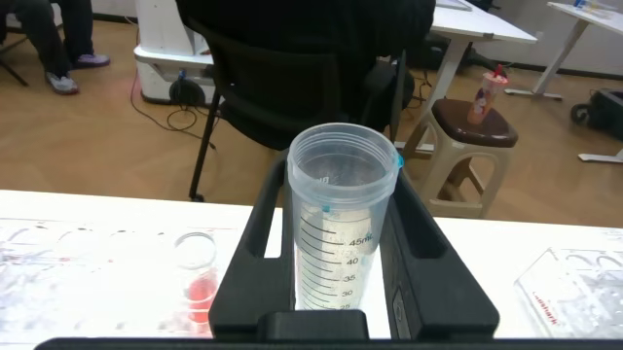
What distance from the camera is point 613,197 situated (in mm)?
1751

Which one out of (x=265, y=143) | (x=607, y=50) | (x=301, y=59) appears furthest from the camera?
(x=607, y=50)

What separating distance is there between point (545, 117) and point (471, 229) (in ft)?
8.67

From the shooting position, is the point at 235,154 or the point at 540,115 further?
the point at 540,115

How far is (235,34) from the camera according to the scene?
2.463 ft

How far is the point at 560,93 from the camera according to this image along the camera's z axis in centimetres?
283.1

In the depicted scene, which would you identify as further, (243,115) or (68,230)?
(243,115)

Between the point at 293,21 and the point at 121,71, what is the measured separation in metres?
1.88

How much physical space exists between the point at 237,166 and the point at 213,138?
0.26 m

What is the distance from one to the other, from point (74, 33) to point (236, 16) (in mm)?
1767

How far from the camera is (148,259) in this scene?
0.33 metres

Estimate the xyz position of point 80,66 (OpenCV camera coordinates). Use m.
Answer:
(-1.465, -0.697, 2.022)

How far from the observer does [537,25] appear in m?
2.94

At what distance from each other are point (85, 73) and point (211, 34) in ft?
5.62

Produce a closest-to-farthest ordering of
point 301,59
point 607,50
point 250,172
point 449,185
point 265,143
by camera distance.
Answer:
point 301,59 → point 265,143 → point 250,172 → point 449,185 → point 607,50

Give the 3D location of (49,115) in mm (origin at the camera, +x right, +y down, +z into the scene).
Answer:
(-1338, -305, 1622)

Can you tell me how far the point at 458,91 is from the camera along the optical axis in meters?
2.59

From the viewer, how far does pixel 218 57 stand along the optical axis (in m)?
0.94

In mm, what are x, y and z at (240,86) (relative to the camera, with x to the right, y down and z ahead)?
(-200, -272, 972)

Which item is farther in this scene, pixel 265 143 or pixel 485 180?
pixel 485 180

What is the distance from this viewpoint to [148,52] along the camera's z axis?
1.69 m

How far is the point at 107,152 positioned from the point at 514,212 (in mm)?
2000

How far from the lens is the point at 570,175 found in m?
1.86
